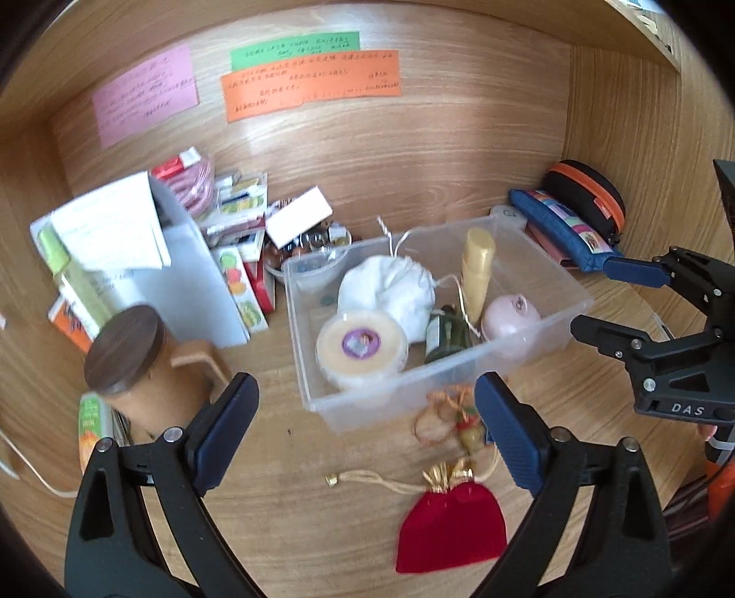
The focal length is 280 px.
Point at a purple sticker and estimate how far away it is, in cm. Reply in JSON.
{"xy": [361, 343], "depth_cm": 20.4}
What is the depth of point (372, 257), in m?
0.285
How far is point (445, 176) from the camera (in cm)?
37.1
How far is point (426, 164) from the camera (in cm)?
35.2
